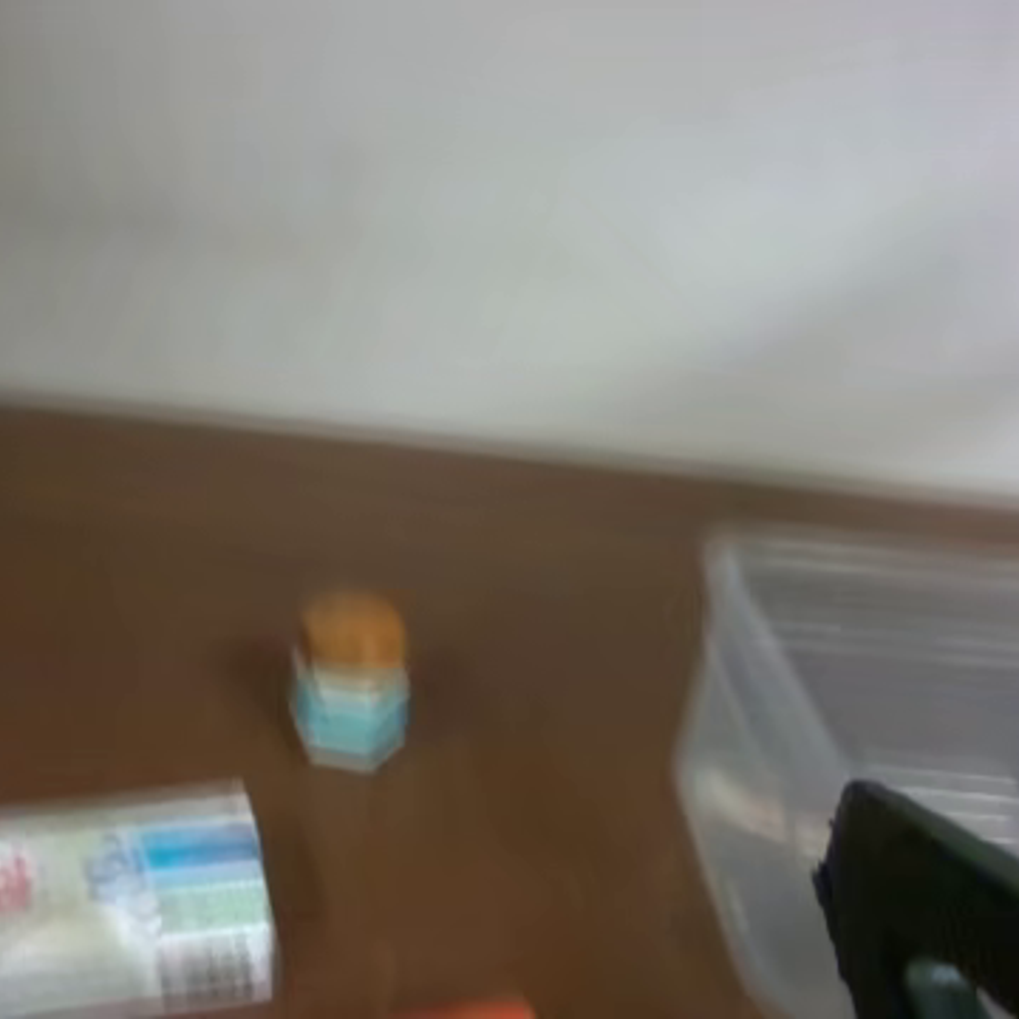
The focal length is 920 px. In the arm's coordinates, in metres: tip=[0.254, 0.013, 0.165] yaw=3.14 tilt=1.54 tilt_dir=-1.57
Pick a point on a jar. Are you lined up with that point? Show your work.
Jar: at (349, 680)
Where the gripper would land if lowered vertically: below the image
Error right in the image ≈ 0.001 m
Error up in the image ≈ 0.202 m
Image right, in the arm's axes = (cos(yaw), sin(yaw)) = (cos(3.14), sin(3.14)) = (-1.000, 0.002)
Image up, in the arm's axes = (-sin(yaw), cos(yaw)) = (-0.002, -1.000)
Move = error right × image right + error up × image up = 0.001 × (-1.000, 0.002) + 0.202 × (-0.002, -1.000) = (-0.001, -0.202) m
New position = tip + move = (0.254, 0.013) + (-0.001, -0.202) = (0.253, -0.189) m
Distance to move = √((-0.001)² + (-0.202)²) = 0.202 m
Lined up (within 0.02 m)? 0.202 ≥ 0.02, so no
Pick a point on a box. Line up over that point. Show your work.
Box: at (106, 901)
Where the gripper would land if lowered vertically: below the image
Error right in the image ≈ -0.064 m
Error up in the image ≈ 0.112 m
Image right, in the arm's axes = (cos(yaw), sin(yaw)) = (cos(3.14), sin(3.14)) = (-1.000, 0.002)
Image up, in the arm's axes = (-sin(yaw), cos(yaw)) = (-0.002, -1.000)
Move = error right × image right + error up × image up = -0.064 × (-1.000, 0.002) + 0.112 × (-0.002, -1.000) = (0.064, -0.112) m
New position = tip + move = (0.254, 0.013) + (0.064, -0.112) = (0.318, -0.099) m
Distance to move = √(0.064² + (-0.112)²) = 0.129 m
Lined up before moving (within 0.02 m)? 0.129 ≥ 0.02, so no
